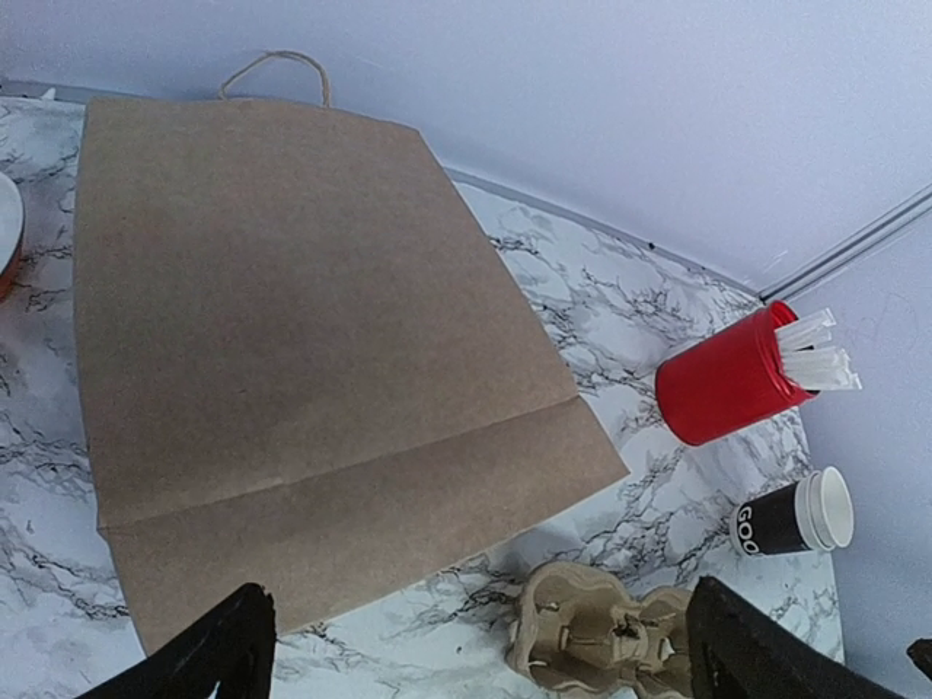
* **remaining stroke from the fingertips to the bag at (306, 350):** 5.2 inches
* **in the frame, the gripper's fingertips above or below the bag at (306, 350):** below
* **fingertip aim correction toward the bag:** left 3.0 inches and up 0.1 inches
